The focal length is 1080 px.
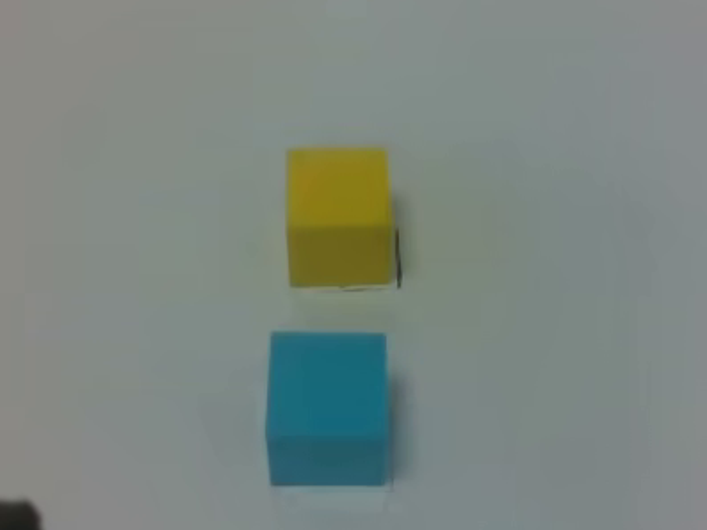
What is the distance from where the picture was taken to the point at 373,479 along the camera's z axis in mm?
276

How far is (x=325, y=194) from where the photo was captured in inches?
11.92

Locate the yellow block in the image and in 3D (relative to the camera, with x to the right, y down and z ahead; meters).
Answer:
(337, 216), at (-0.004, -0.014, 0.299)

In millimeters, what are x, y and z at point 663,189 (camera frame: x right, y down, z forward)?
(98, -24, 341)

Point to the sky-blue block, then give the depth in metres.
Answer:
(328, 408), 0.267 metres

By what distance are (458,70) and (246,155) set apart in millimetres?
82

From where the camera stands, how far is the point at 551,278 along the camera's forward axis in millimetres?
319

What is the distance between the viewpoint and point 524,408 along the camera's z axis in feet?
0.960

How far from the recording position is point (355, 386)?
0.270 m

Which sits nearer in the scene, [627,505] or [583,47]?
[627,505]

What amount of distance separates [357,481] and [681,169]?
15.2 cm

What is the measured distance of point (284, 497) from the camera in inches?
10.88

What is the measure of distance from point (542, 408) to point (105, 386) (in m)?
0.118

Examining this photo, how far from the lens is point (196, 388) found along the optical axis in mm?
295

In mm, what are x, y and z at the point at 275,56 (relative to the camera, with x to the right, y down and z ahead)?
(-27, -72, 376)

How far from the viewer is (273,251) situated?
32.4cm

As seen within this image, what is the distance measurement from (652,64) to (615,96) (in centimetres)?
2.2
